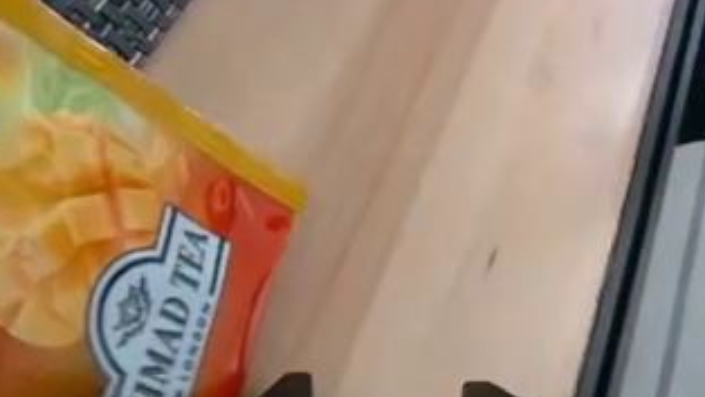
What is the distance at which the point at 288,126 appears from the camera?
0.103 m

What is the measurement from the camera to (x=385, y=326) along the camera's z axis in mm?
110

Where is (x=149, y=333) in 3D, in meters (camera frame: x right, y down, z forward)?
(-0.023, 0.015, 0.079)

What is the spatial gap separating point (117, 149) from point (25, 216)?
0.013 metres

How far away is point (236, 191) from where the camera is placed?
90mm

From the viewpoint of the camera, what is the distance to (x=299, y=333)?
0.318ft

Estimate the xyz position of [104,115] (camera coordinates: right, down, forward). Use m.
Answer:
(-0.027, -0.009, 0.080)

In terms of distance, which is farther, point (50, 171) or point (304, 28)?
point (304, 28)

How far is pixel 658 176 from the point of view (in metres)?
0.190

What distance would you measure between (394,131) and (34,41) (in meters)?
0.059

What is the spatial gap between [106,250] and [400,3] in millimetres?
72

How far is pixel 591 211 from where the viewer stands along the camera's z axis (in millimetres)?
162

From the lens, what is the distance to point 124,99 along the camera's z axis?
8.2 cm

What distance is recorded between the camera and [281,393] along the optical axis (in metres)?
0.094

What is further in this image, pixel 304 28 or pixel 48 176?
pixel 304 28

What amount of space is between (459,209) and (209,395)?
0.061 meters

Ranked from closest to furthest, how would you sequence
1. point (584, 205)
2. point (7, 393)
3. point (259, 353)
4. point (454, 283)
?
point (7, 393), point (259, 353), point (454, 283), point (584, 205)

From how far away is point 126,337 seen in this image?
0.253 feet

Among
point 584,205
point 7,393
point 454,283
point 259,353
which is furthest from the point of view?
point 584,205

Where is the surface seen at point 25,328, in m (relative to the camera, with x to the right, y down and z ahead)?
(-0.033, 0.013, 0.071)

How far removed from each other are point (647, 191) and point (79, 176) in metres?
0.149

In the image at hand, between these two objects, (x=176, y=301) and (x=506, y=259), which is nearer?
(x=176, y=301)

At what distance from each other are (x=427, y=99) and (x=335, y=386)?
0.175ft
